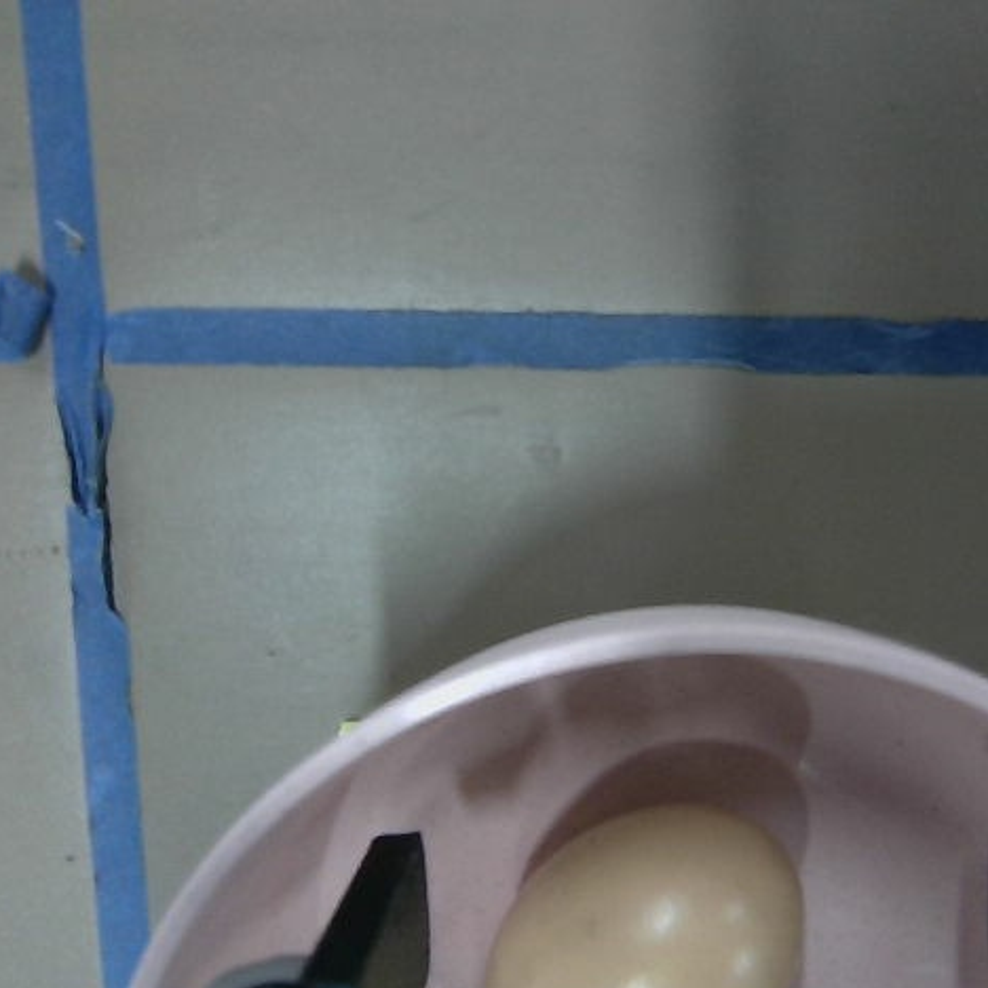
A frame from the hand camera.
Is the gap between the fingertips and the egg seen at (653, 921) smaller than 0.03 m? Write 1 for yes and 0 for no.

1

